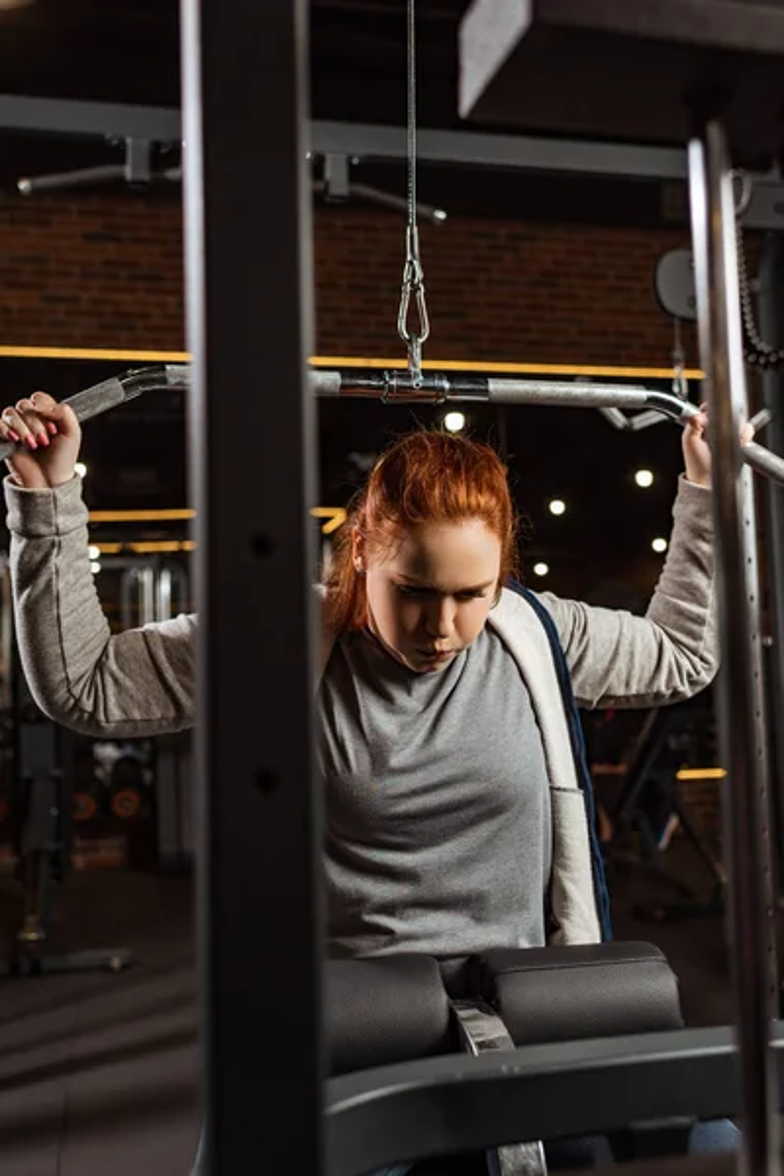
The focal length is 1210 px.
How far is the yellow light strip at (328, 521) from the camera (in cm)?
550.0
